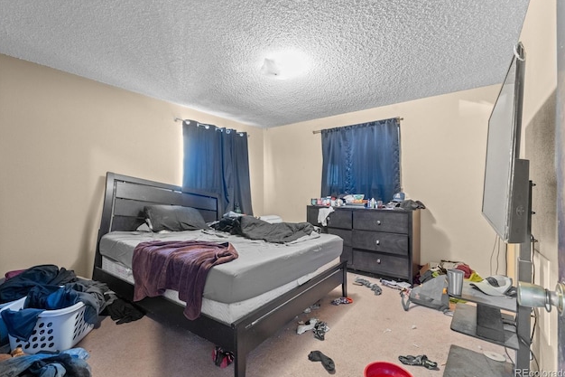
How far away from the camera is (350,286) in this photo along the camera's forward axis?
315 centimetres

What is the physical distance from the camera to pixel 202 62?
2542 mm

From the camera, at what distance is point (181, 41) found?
2.17 meters

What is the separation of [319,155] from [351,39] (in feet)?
7.94

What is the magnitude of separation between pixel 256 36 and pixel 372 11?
2.93 feet

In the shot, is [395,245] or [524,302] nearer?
[524,302]

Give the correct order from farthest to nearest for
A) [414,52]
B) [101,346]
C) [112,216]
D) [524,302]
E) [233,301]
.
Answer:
[112,216]
[414,52]
[101,346]
[233,301]
[524,302]

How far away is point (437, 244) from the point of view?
3.40m

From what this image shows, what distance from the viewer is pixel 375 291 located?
295 centimetres

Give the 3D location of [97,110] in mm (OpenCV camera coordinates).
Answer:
(-2153, -902, 3008)

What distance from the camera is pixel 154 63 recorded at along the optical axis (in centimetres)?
256

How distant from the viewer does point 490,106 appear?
3.06m

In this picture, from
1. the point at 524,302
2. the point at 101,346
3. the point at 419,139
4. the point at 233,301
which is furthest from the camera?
the point at 419,139

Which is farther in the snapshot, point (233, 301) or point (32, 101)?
point (32, 101)

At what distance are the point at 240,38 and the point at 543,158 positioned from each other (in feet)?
7.02

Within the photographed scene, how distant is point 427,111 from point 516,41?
138 centimetres

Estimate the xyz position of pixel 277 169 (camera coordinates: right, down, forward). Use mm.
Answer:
(-95, -371, 5024)

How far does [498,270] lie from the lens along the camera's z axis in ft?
9.86

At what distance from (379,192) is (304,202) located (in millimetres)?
1360

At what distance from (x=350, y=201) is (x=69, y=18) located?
3.54 metres

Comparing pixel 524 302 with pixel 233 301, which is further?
pixel 233 301

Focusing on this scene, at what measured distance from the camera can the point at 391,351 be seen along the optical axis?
190cm

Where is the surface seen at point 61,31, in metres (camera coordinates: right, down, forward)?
(-1.74, -1.24, 2.04)
